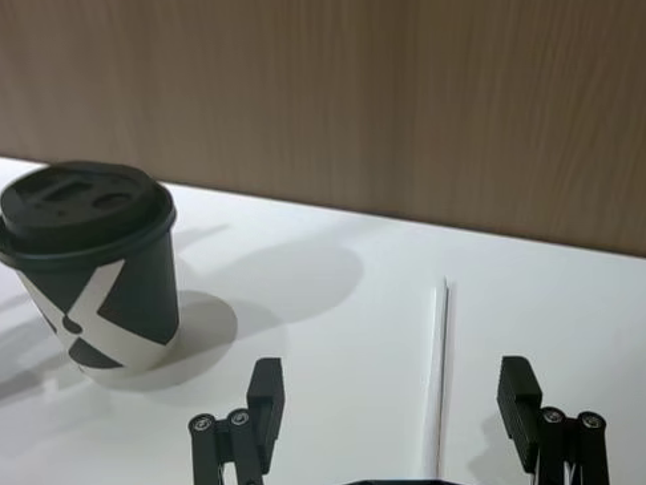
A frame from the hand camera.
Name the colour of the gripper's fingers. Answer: Black
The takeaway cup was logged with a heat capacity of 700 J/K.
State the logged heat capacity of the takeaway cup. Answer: 700 J/K
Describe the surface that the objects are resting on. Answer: A smooth white tabletop
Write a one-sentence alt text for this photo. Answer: A lidded takeaway cup and a thin white stick-like object sit in front of a wood-grain panel, with black gripper fingers in the foreground.
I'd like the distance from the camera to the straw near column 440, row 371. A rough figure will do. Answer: 33 cm.
